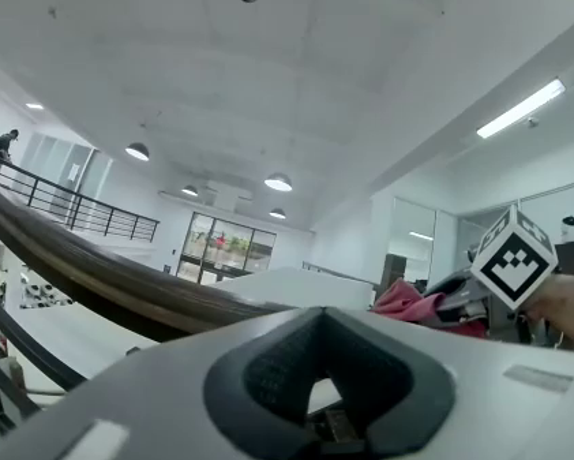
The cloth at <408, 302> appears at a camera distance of 0.23 metres.
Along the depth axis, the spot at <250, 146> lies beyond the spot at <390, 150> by 2.51 metres.
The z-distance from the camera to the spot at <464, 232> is 2.31 metres.
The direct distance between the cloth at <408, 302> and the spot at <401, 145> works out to 1.66 metres.
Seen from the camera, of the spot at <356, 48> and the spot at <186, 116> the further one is the spot at <186, 116>.
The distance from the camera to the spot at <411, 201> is 2.52 metres.
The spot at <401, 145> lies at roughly 1.45 metres from the camera.
